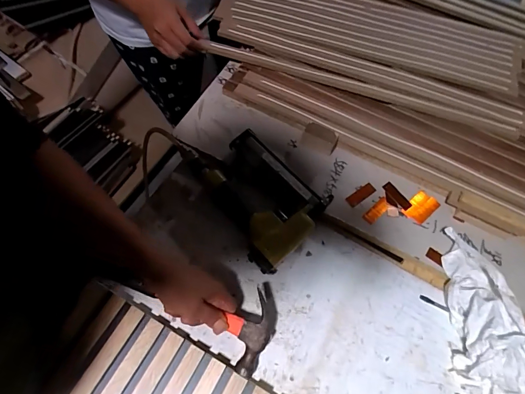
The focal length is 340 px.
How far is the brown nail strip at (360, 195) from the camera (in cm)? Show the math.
Edges: (348, 204), (372, 185)
Real size ≈ 4.8 cm
Size in the image = √((372 - 348)² + (204 - 185)²) = 31 px
Depth = focal length × real size / size in the image = 340 × 4.8 / 31 = 52.6 cm
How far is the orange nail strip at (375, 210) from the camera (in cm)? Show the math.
Edges: (385, 199), (365, 220)
Real size ≈ 4.6 cm
Size in the image = √((385 - 365)² + (220 - 199)²) = 29 px
Depth = focal length × real size / size in the image = 340 × 4.6 / 29 = 53.9 cm
